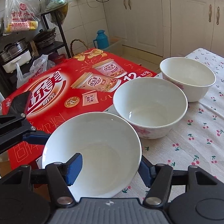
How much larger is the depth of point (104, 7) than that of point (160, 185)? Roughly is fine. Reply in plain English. The camera's distance to point (104, 7) is greater than its distance to point (160, 185) by 1.37 m.
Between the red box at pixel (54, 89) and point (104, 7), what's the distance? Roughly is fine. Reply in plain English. The Euclidean distance from the red box at pixel (54, 89) to point (104, 7) measures 1.55 m.
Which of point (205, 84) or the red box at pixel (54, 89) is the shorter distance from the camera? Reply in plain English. When point (205, 84) and the red box at pixel (54, 89) are compared by distance to the camera, the closer is point (205, 84).
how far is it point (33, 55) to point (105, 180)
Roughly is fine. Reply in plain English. distance from point (33, 55) to point (105, 180) is roughly 1.15 m
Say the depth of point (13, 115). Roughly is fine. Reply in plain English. Point (13, 115) is at a depth of 0.17 m.
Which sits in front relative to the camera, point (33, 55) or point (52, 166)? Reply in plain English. In the comparison between point (33, 55) and point (52, 166), the closer to the camera is point (52, 166).
